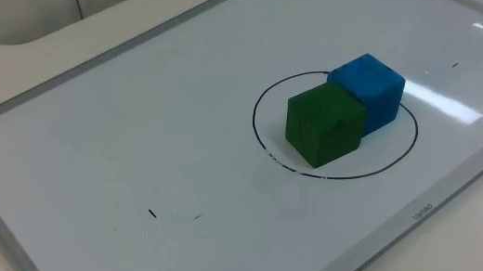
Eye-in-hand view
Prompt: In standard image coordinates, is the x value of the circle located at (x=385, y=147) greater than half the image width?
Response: Yes.

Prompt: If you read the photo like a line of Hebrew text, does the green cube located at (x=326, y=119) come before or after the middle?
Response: Before.

